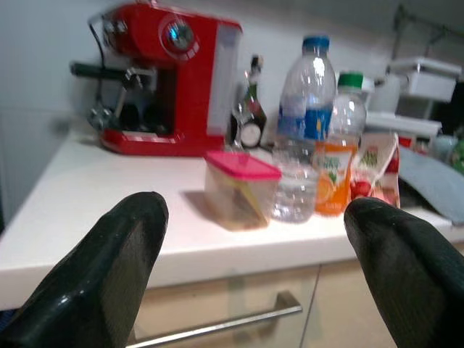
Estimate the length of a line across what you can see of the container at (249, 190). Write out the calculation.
True size ≈ 8.0 cm
Opposite edges: (205, 190), (275, 191)
Apparent size = √((275 - 205)² + (191 - 190)²) = 70 px
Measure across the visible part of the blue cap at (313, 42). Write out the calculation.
True size ≈ 3.0 cm
Opposite edges: (303, 42), (329, 42)
Apparent size = 329 - 303 = 26 px
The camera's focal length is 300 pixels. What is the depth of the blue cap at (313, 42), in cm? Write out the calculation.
Distance from the camera = focal length · true size / apparent size = 300 · 3.0 / 26 = 34.6 cm
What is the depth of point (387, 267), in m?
0.078
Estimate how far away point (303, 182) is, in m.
0.365
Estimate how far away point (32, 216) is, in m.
0.295
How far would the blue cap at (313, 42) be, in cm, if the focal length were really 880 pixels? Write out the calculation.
Distance from the camera = focal length · true size / apparent size = 880 · 3.0 / 26 = 101.5 cm
